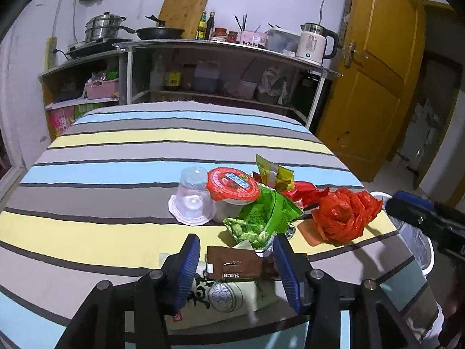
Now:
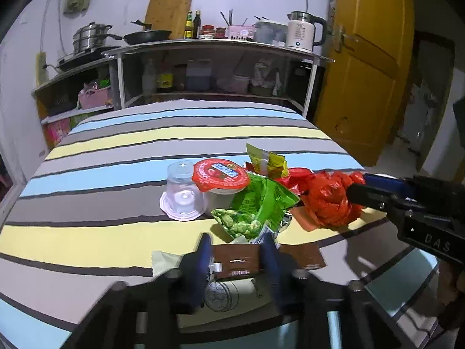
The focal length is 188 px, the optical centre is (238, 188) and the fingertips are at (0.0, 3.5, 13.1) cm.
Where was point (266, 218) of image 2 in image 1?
[273, 230]
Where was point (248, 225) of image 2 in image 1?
[256, 235]
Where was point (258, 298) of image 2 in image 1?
[261, 299]
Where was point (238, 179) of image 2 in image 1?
[250, 191]
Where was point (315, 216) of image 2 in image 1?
[322, 232]
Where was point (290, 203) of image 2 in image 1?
[294, 216]
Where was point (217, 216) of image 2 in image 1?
[228, 225]
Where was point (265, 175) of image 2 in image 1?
[273, 187]
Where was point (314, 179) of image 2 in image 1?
[325, 197]
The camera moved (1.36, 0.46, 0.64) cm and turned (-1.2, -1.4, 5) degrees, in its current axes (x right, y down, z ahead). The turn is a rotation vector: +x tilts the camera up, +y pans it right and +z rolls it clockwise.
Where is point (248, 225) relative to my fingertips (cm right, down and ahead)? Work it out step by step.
Match in image 1: (256, 235)
Lens distortion: too large to triangulate
Depth ≈ 13.8 cm
Right of the camera = (x - centre x) × depth / focal length = (248 - 238) × 13.8 / 188 = 0.7 cm
Down from the camera = (y - centre y) × depth / focal length = (225 - 188) × 13.8 / 188 = 2.7 cm
From the fingertips = (right, down, depth) - fingertips = (0.7, 2.7, 13.8) - (0.0, 3.5, 13.1) = (0.7, -0.8, 0.7) cm
Between the fingers? maybe
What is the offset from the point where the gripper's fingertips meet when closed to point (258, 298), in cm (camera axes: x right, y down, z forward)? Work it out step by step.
Match in image 1: (261, 299)
Lens distortion: too large to triangulate
Depth ≈ 11.5 cm
Right of the camera ≈ 1.4 cm
Down from the camera ≈ 7.7 cm
From the fingertips = (right, down, depth) - fingertips = (1.4, 7.7, 11.5) - (0.0, 3.5, 13.1) = (1.4, 4.2, -1.6) cm
Between the fingers? no
